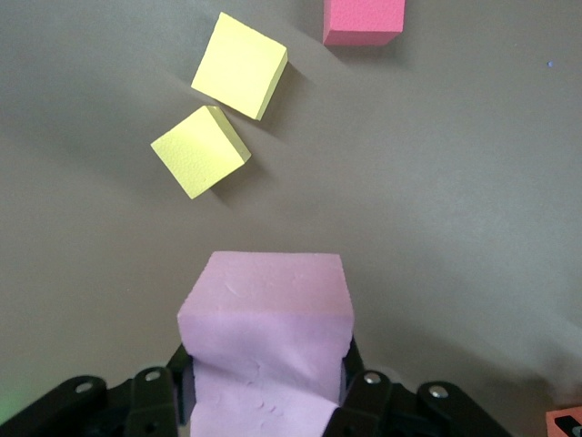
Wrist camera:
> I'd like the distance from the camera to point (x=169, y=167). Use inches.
approximately 12.2 in
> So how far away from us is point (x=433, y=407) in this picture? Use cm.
approximately 9.9 cm
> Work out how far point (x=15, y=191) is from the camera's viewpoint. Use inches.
approximately 14.9 in
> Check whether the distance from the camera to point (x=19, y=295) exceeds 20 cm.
yes
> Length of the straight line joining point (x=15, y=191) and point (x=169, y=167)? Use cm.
approximately 20.5 cm
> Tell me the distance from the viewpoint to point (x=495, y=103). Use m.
approximately 0.356 m
